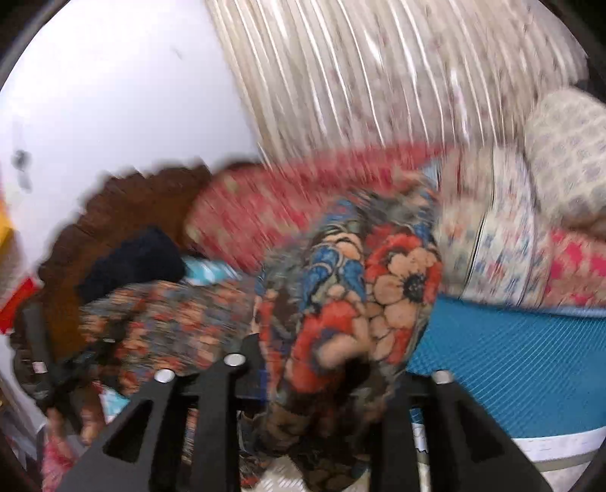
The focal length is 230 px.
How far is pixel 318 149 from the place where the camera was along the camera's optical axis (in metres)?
1.11

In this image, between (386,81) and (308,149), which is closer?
(386,81)

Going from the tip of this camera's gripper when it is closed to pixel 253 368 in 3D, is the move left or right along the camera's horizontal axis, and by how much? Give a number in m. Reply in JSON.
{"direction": "left", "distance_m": 0.020}

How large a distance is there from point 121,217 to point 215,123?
702mm

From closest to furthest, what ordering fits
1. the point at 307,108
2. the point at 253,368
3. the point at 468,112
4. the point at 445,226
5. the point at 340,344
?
the point at 340,344 < the point at 253,368 < the point at 445,226 < the point at 468,112 < the point at 307,108

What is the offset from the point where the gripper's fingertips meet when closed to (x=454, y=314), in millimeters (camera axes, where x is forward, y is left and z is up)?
(242, -289, -79)

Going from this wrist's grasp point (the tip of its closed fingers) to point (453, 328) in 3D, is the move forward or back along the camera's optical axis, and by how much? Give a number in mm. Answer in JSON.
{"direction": "forward", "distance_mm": 219}

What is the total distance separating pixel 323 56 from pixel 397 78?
0.35 metres

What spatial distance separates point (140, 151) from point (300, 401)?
1.13m

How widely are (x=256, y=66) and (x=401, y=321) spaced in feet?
4.48

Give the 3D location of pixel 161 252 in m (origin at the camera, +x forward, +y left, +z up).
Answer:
(0.640, 0.456, 0.007)

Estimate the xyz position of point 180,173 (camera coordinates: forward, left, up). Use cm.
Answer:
(86.9, 54.6, 35.6)

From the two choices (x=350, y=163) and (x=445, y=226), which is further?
(x=350, y=163)

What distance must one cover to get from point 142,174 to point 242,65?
80.3cm

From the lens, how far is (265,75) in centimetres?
94.3

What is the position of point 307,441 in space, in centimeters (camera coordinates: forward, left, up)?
(5.9, -0.1, -6.3)

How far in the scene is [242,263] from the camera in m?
0.72

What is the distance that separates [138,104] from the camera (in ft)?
2.23

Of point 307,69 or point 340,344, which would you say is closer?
point 340,344

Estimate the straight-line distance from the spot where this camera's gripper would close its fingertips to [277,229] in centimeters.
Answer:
56.3

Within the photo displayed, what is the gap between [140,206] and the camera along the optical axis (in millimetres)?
732

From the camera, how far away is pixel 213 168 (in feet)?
3.37

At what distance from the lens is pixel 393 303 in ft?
0.20

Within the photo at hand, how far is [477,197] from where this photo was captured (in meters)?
0.44

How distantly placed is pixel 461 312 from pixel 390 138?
0.82 meters

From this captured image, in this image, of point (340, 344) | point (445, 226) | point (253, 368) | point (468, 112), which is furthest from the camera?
point (468, 112)

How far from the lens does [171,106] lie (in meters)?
0.82
